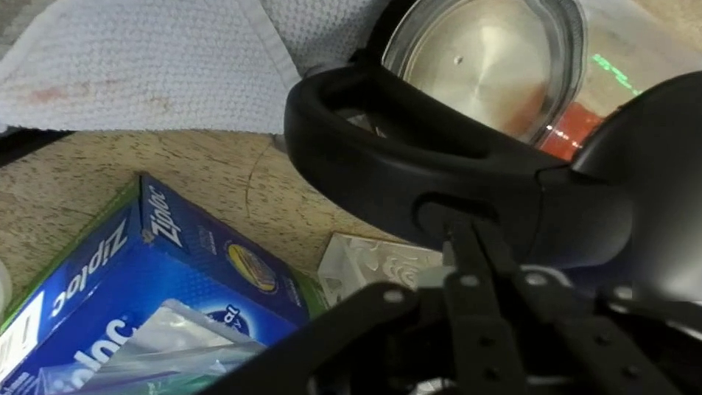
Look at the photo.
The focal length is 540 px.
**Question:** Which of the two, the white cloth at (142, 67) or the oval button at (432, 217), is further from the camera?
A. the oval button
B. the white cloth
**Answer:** B

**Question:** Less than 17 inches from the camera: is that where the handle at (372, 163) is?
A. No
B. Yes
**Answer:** B

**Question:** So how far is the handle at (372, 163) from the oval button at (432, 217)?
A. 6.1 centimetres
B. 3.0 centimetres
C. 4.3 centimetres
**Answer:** B

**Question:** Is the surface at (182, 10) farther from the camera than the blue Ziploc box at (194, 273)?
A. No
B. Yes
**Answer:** A

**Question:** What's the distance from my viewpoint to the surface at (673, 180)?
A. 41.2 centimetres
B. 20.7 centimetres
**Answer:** B

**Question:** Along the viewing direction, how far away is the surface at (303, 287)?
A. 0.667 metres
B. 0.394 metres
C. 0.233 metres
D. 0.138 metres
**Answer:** B

